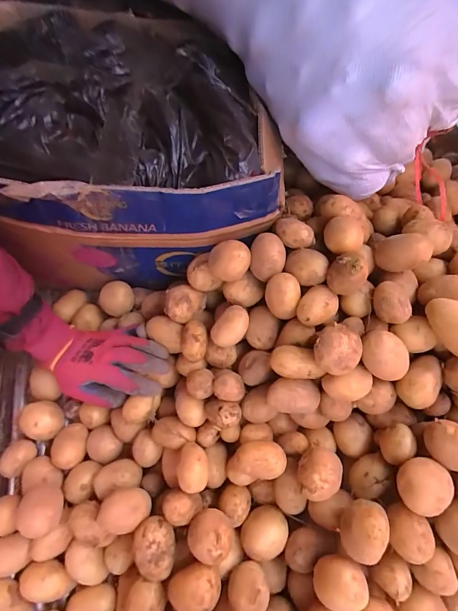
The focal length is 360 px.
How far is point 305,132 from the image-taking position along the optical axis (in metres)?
0.422

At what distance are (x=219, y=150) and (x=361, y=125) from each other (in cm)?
15.7

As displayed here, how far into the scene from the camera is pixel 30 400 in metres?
0.480

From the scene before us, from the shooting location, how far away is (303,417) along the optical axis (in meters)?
0.416

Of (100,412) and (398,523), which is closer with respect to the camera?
(398,523)

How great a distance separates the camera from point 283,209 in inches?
18.43

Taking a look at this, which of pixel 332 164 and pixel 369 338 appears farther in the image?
pixel 332 164

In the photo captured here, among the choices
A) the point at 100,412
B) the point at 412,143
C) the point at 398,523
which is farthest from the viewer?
the point at 100,412

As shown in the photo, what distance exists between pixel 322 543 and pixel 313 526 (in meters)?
0.019

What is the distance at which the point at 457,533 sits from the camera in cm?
32.9

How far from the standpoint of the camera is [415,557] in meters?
0.320

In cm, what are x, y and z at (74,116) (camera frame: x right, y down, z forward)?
(-17.5, -21.5, 40.4)

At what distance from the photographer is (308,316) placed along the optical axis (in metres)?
0.386

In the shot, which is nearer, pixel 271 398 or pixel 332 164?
pixel 271 398

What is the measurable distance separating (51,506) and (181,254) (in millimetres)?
323

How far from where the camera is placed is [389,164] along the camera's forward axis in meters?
0.440

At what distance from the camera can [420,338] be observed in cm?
38.0

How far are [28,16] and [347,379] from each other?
63.8cm

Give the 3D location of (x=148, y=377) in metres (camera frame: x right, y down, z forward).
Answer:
(-0.099, 0.089, 0.438)

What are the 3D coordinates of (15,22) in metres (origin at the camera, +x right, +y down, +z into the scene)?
(-0.301, -0.399, 0.500)

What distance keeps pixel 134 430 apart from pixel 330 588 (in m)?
0.263

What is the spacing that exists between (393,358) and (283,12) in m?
0.475

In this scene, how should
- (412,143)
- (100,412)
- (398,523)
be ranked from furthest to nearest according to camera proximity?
(100,412), (412,143), (398,523)
